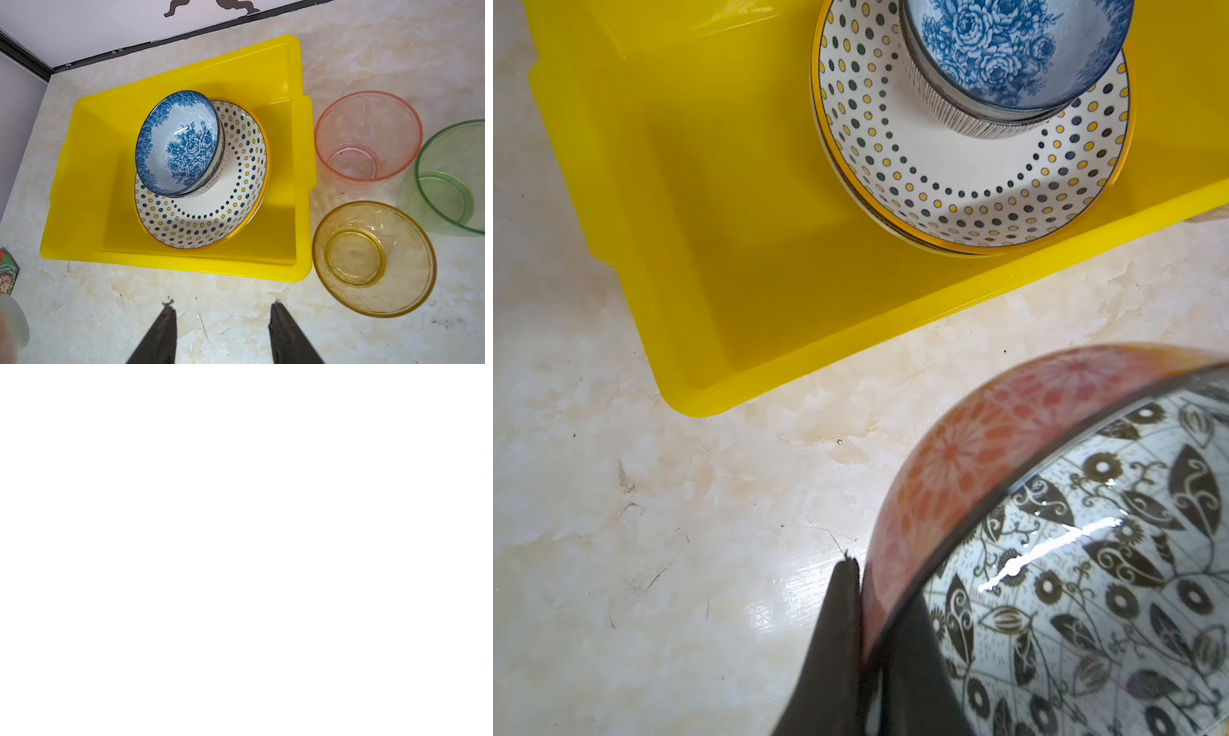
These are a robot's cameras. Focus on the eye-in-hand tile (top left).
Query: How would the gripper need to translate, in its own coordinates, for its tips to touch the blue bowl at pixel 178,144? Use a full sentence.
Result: To land the fingertips on the blue bowl at pixel 178,144, translate the gripper 0.055 metres left, 0.000 metres up and 0.238 metres forward.
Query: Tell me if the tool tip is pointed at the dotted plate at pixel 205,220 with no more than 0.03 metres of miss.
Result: No
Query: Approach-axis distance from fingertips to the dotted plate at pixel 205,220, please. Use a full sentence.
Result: The along-axis distance from the fingertips to the dotted plate at pixel 205,220 works out to 0.187 metres.
